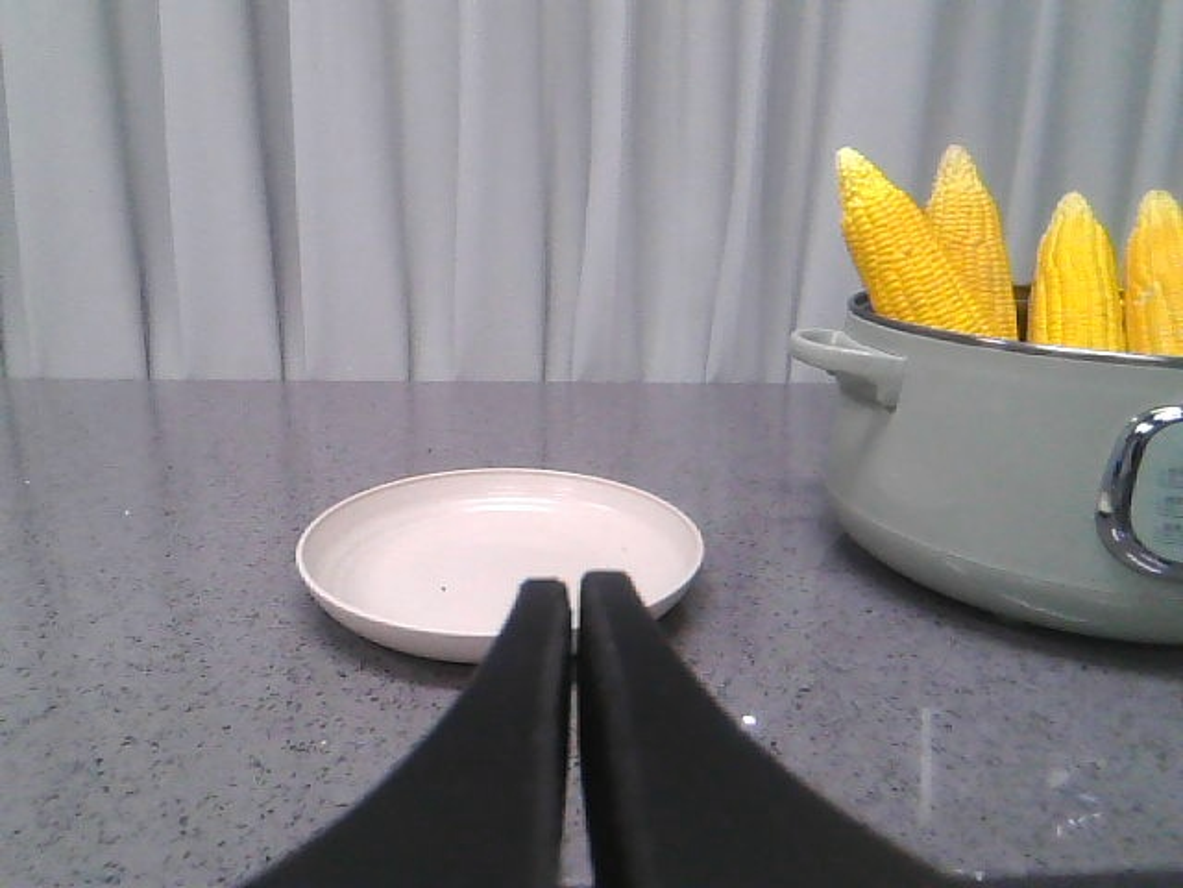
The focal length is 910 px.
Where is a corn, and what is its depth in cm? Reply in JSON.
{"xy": [925, 243], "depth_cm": 47.2}
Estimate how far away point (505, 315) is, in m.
0.87
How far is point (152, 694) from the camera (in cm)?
36.3
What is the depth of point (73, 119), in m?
0.80
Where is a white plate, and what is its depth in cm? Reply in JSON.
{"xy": [501, 557], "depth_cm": 47.2}
